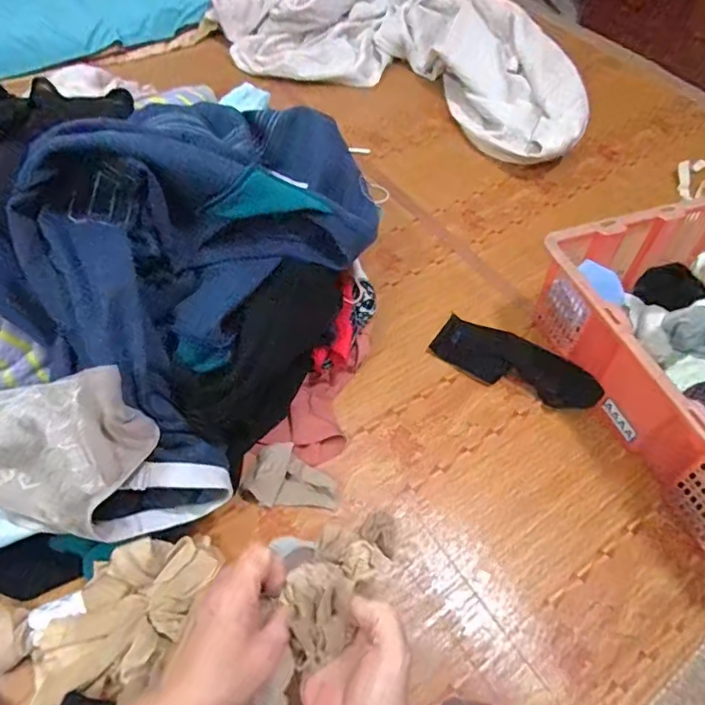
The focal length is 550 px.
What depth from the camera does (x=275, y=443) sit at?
2.291ft

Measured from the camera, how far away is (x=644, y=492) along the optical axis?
0.710 metres

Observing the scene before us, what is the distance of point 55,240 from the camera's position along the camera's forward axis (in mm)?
551

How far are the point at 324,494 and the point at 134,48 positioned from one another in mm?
1124

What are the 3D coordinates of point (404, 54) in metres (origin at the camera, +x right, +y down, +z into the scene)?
(0.120, -0.687, 1.272)

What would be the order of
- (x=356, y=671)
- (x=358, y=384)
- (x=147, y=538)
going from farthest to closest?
(x=358, y=384) > (x=147, y=538) > (x=356, y=671)

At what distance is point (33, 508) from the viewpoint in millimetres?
564

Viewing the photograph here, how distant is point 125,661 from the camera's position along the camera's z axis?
0.542m

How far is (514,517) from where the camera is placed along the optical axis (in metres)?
0.693

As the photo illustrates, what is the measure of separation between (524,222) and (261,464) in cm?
66.1

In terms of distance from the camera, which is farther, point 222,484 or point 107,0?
point 107,0

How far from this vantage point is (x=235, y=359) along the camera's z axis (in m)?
0.632

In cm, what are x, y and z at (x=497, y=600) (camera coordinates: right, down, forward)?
(16.8, 28.6, 63.7)

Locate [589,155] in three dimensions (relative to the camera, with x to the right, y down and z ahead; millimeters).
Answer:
(487, -404, 1133)

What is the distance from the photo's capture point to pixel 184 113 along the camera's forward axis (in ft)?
2.027

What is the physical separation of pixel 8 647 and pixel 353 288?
1.918 ft

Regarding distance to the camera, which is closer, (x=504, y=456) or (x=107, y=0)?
(x=504, y=456)

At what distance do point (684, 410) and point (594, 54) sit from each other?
1.061 meters

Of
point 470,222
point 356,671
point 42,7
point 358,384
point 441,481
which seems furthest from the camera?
point 42,7

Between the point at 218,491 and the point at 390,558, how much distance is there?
0.219 meters

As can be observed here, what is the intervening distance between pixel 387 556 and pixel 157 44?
1.224 m

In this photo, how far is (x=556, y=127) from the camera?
109.8 centimetres

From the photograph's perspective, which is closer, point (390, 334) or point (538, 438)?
point (538, 438)
